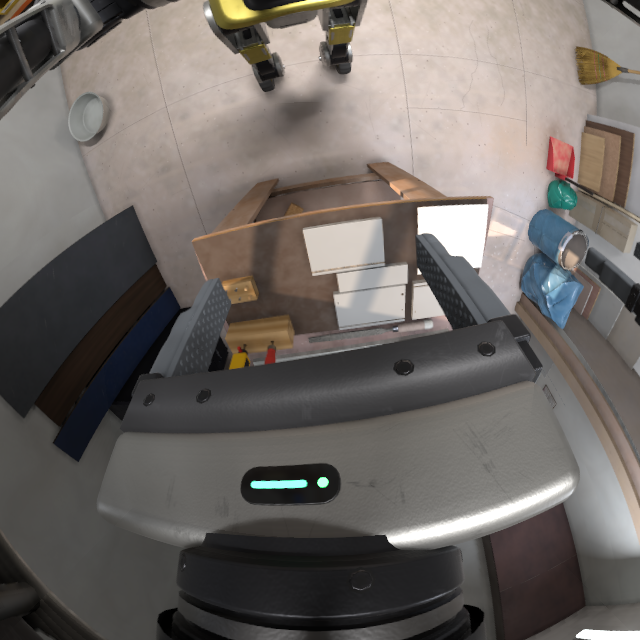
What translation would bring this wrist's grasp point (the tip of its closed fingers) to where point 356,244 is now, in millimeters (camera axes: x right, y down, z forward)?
(91, -157, 507)

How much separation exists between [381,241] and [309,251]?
0.588 ft

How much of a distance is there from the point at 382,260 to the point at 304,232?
210 mm

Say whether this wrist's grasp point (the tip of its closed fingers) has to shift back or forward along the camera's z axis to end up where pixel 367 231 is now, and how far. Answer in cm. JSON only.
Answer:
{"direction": "forward", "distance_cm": 48.5}

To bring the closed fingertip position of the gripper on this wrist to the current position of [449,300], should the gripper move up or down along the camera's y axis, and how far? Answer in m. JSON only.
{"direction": "down", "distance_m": 0.020}

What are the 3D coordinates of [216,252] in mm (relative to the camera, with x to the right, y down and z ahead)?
(-271, -177, 679)

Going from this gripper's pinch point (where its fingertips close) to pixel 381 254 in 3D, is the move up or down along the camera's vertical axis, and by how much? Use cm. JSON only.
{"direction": "up", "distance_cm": 13.7}

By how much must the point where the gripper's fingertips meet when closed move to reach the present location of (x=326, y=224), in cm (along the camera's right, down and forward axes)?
(1.7, -20.0, 48.6)

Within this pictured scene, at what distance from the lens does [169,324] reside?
1.760 m

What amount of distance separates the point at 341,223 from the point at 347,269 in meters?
0.126

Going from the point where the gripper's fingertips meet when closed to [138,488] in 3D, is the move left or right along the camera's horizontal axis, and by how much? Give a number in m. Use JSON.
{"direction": "left", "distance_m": 0.040}

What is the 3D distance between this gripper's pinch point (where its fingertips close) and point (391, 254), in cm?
59.0

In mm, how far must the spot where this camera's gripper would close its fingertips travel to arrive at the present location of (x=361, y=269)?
578

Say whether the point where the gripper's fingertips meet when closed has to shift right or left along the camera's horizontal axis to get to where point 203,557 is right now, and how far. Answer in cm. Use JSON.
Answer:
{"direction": "left", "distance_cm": 1.7}

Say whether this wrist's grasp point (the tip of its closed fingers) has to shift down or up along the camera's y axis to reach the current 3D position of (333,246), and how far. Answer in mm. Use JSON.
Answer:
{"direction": "up", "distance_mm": 152}

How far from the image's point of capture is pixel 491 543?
1.231 m

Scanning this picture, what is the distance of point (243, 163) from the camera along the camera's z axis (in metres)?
1.287

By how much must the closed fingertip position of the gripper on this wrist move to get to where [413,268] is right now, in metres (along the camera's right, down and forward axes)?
(0.256, -0.112, 0.567)

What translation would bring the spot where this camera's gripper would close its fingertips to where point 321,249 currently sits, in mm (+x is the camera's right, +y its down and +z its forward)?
(5, -145, 516)

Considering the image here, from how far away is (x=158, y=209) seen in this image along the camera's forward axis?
4.629 feet
